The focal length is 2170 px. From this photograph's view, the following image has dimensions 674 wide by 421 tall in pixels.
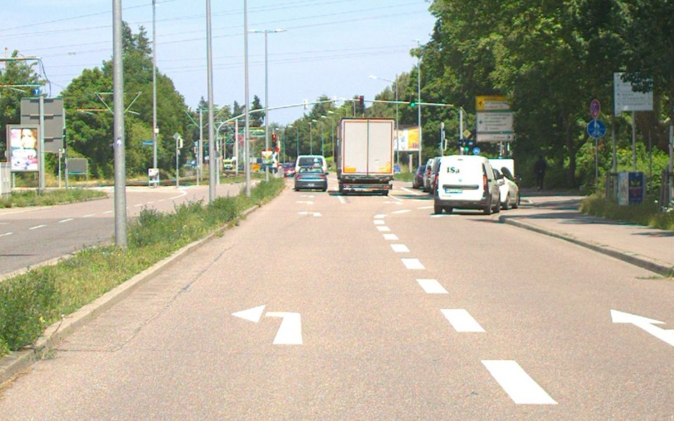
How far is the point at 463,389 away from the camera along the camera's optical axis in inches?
581

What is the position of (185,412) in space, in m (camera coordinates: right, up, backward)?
(-0.92, -1.23, -13.27)

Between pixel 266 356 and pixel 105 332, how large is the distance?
2.47 meters

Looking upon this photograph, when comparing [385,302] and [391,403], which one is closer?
[391,403]

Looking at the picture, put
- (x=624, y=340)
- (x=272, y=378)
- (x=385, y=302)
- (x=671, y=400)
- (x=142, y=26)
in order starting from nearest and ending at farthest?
(x=671, y=400) < (x=272, y=378) < (x=624, y=340) < (x=385, y=302) < (x=142, y=26)

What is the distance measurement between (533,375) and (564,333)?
14.1ft

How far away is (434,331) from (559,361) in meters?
3.15

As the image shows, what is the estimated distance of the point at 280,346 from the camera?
18039 millimetres

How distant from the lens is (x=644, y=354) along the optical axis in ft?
57.9

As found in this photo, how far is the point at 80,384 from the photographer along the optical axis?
14.9 m

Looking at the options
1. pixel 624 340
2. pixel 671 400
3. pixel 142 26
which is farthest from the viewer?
pixel 142 26

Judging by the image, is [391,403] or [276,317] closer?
[391,403]

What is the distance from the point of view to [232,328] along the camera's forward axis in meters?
19.8

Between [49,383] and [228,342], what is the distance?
11.8ft

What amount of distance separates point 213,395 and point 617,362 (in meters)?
4.09

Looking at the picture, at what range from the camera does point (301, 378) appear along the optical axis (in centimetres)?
1543

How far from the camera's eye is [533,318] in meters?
21.6

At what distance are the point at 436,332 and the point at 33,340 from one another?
484 centimetres

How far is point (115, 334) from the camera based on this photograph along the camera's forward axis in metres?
18.9

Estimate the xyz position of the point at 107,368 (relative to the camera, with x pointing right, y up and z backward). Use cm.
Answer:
(-169, -116, -1598)

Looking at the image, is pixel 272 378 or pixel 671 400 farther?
pixel 272 378

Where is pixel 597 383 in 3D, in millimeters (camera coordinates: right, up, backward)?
(1822, -1207, -15266)

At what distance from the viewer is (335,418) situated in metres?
13.0
